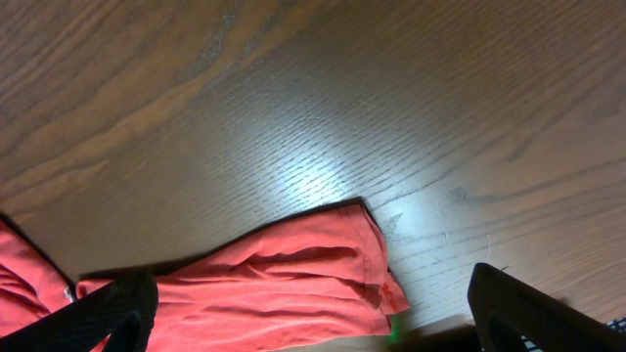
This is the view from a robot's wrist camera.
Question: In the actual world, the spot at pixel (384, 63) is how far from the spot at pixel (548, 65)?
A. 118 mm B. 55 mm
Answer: A

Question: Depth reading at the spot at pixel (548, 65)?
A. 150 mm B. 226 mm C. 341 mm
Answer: B

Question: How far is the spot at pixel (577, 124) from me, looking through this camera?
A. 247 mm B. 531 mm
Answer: A

